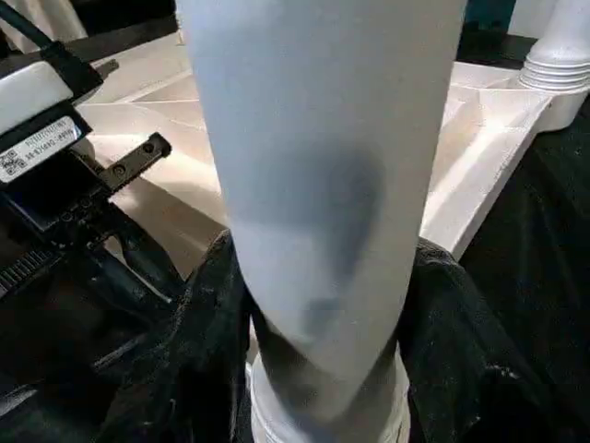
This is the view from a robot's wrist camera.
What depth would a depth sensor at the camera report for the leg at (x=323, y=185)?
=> 5.4 centimetres
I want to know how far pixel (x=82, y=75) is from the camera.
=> 15.0 centimetres
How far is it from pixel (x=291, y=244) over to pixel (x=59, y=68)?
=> 14.4 centimetres
